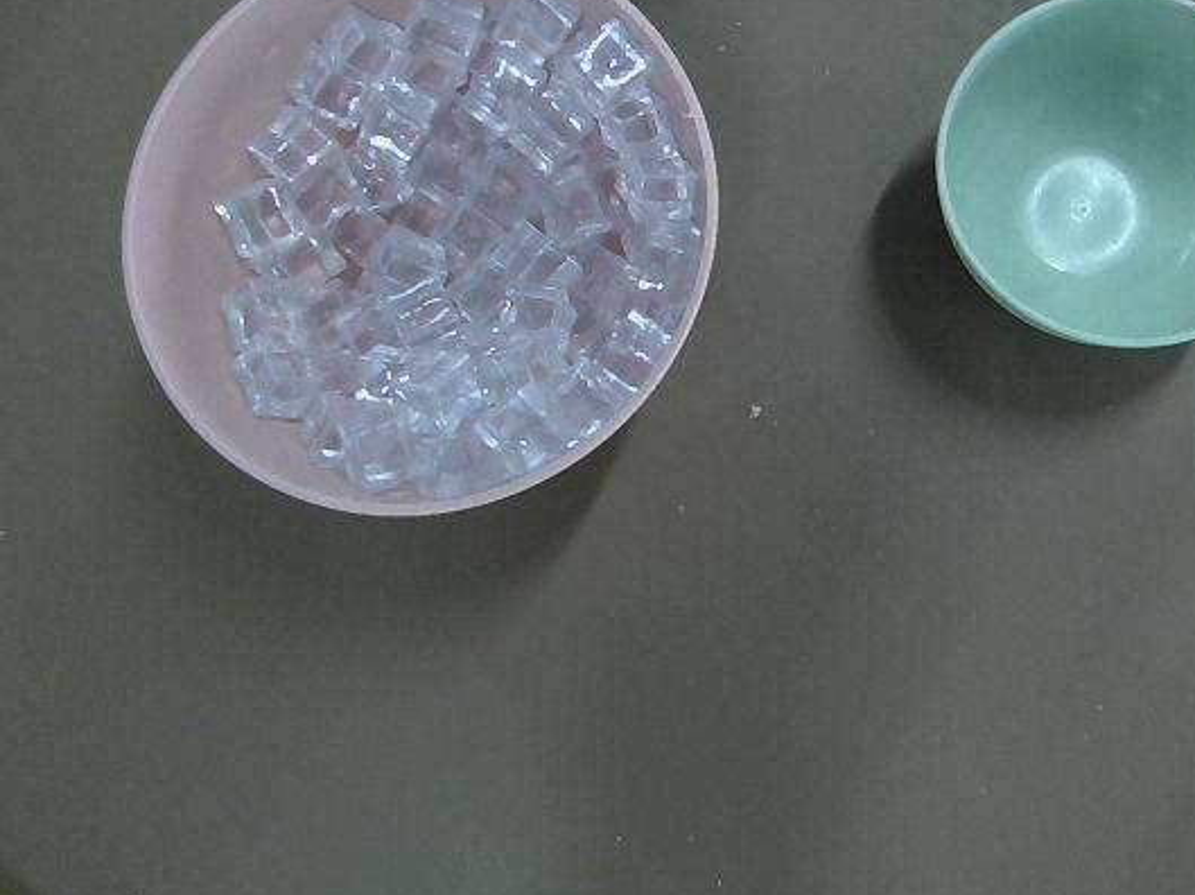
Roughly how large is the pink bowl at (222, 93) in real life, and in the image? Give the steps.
Actual span ≈ 19.8 cm
Edges: (205, 438), (636, 6)
Apparent span = √((636 − 205)² + (438 − 6)²) = 610 px
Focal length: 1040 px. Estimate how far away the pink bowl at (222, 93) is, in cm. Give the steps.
Distance = focal length × actual span ÷ apparent span = 1040 × 19.8 ÷ 610 = 33.8 cm
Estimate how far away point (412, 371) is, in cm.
36.5
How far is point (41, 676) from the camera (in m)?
0.418
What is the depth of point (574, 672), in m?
0.408
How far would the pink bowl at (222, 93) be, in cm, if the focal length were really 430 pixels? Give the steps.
Distance = focal length × actual span ÷ apparent span = 430 × 19.8 ÷ 610 = 14.0 cm
